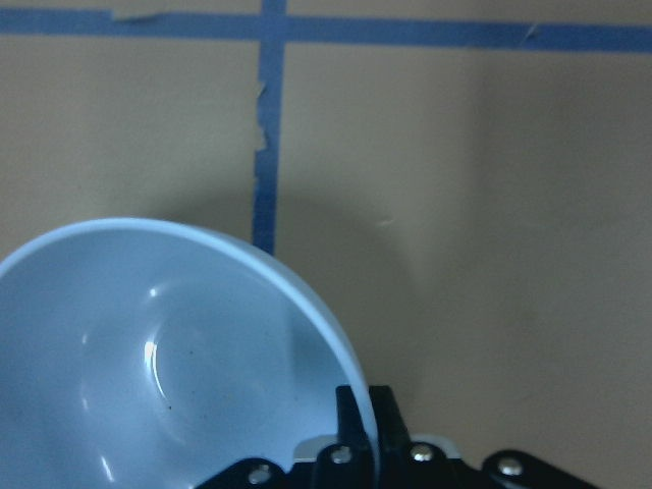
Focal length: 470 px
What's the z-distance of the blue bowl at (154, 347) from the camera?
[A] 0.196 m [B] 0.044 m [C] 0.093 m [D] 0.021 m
A

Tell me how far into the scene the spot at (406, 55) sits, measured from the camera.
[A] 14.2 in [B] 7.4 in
B

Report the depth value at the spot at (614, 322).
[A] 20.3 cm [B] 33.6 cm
A

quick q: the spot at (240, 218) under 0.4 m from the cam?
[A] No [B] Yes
B

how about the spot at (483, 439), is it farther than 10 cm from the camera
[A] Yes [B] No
A

